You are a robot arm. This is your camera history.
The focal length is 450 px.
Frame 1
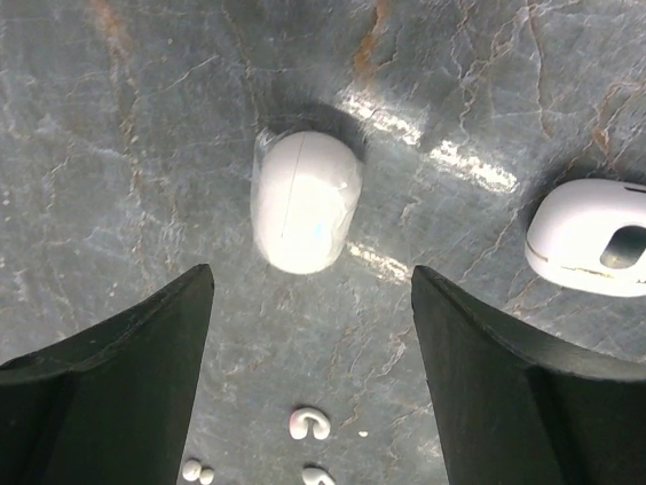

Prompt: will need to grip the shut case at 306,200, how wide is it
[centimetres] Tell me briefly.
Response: Roughly 4.2 centimetres.

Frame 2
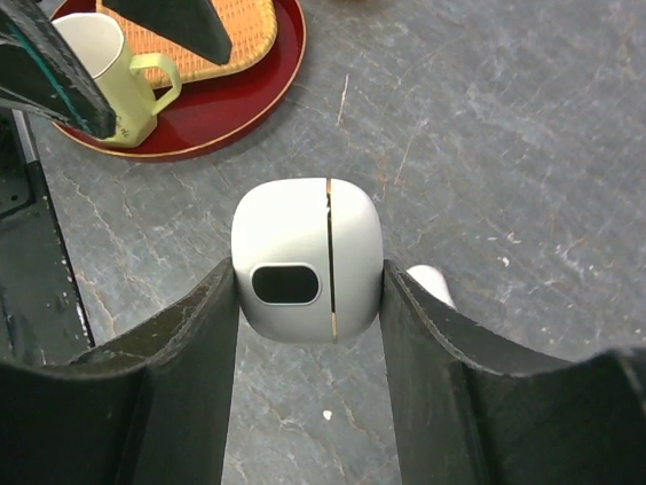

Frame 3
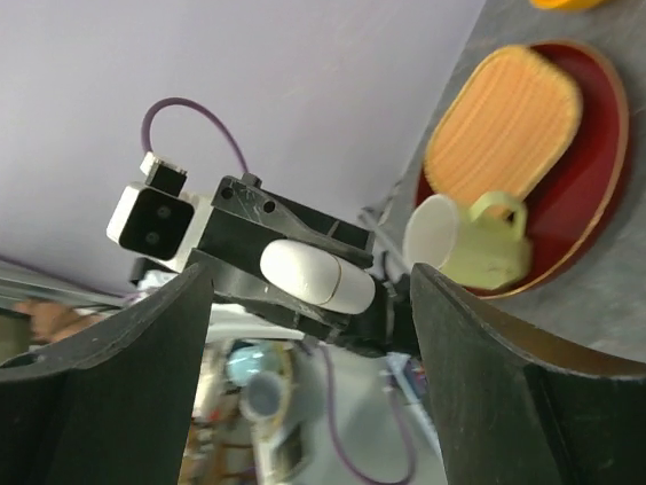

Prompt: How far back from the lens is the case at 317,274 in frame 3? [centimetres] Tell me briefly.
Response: It's 18.3 centimetres away.

